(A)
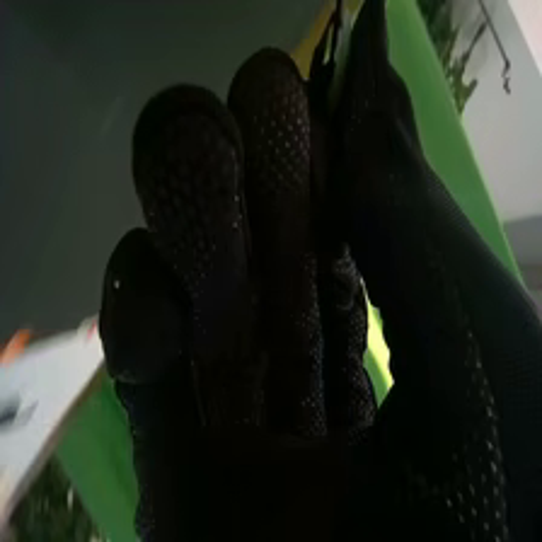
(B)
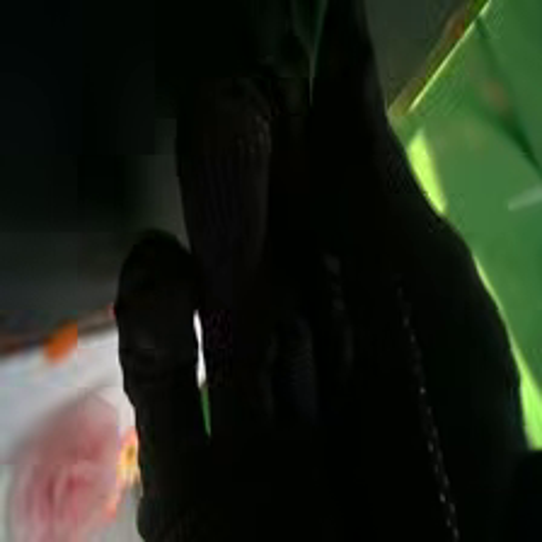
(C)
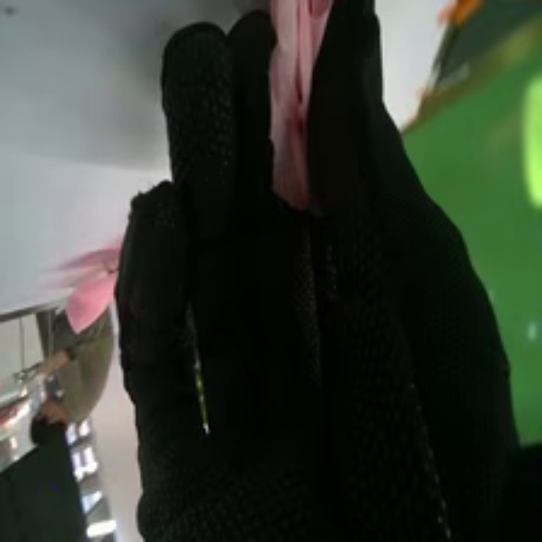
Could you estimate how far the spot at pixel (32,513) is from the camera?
The spot at pixel (32,513) sits about 60.6 cm away.
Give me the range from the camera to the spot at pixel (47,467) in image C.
It's about 64.2 cm away.
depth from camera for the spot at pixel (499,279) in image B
116.6 cm or so.
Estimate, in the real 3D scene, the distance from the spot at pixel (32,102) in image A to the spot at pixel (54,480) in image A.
approx 308.6 cm
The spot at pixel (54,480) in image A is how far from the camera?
Its depth is about 237.2 cm.
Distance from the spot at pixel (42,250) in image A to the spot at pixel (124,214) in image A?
~6.7 cm
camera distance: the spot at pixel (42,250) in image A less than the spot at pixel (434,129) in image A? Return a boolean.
true
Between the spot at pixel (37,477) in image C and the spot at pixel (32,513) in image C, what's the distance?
Just about 4.2 cm.
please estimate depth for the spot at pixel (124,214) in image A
I'd say 23.0 cm.
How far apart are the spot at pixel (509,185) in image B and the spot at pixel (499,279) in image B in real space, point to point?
Approximately 23.9 cm.
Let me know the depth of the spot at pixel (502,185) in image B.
It's about 118.6 cm away.
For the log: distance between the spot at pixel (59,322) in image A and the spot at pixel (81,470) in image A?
Estimated: 125.2 cm.
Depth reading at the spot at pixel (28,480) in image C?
About 61.1 cm.
